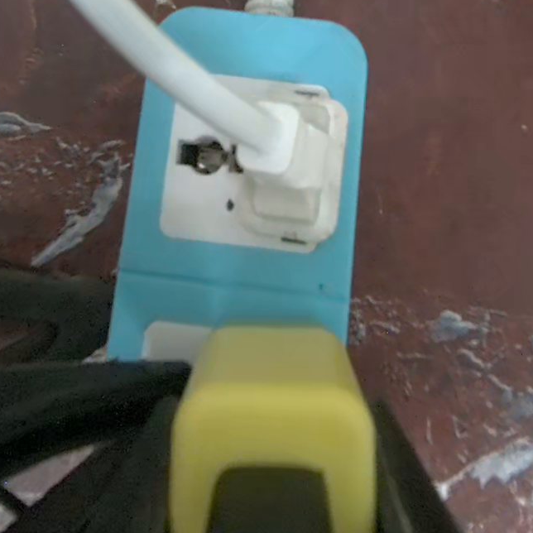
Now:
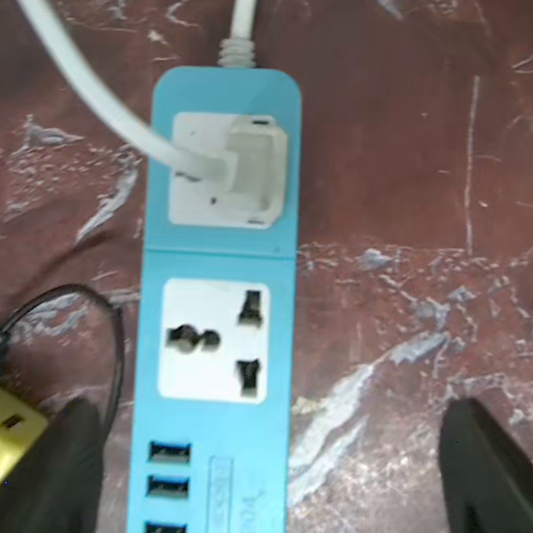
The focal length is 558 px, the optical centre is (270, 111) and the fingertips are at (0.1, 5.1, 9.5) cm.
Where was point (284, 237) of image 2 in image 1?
[333, 269]
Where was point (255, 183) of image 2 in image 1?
[309, 168]
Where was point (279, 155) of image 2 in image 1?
[336, 143]
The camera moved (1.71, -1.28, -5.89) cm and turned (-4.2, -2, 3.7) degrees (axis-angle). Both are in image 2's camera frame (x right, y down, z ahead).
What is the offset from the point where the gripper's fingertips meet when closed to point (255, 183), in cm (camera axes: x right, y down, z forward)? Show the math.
Match in image 1: (309, 168)
Lens distortion: small
Without the rotation = (309, 168) rotated by (4.2, 2, -3.7) degrees = (331, 124)
Shift in x = 331 − 255 = 76 px
Pixels from centre = 331 − 270 = 61 px
Depth = (focal length × move right − pixels from centre × move ahead) / shift = (558 × 1.71 − 61 × (-5.89)) / 76 = (954.18 − (-359.29)) / 76 = 1313.47 / 76 = 17.3 cm
Right of the camera = (x − centre x) × depth / focal length = (255 − 270) × 17.3 / 558 = -0.5 cm
Down from the camera = (y − centre y) × depth / focal length = (183 − 111) × 17.3 / 558 = 2.2 cm
From the fingertips = (right, down, depth) − fingertips = (-0.5, 2.2, 17.3) − (0.1, 5.1, 9.5) = (-0.6, -2.9, 7.8) cm
If I closed now, would that point be between the fingertips? no
